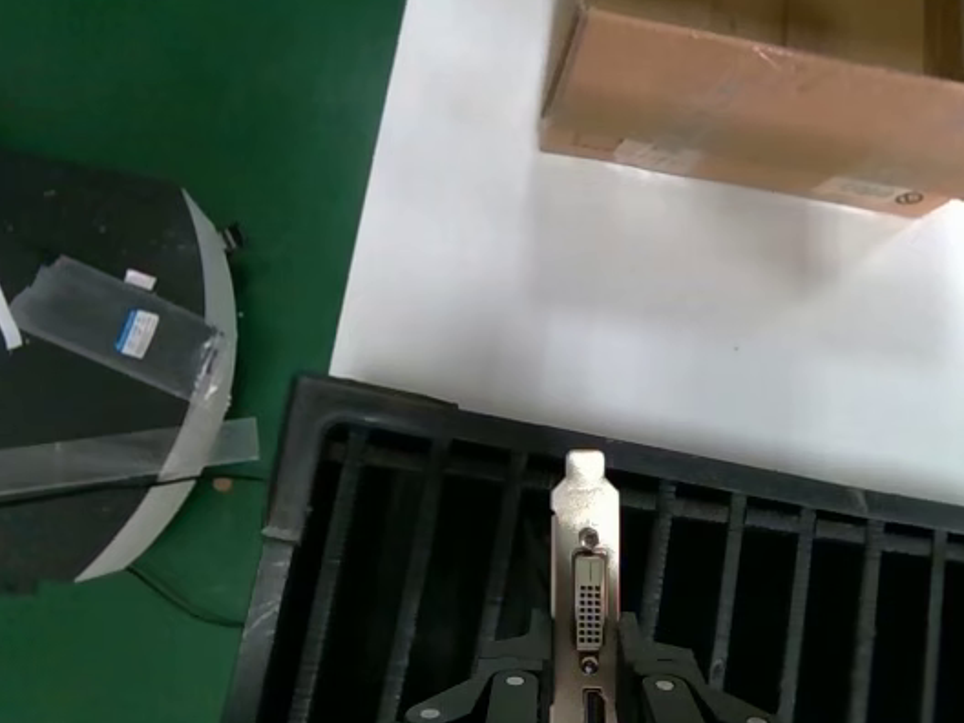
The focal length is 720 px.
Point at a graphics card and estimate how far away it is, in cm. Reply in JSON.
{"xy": [586, 610], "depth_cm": 14.4}
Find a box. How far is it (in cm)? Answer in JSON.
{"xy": [742, 99], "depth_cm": 42.0}
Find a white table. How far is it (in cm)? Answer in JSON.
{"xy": [723, 329], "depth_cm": 52.4}
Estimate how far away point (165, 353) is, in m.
0.885
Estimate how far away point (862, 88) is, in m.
0.394
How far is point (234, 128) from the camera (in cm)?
119.2
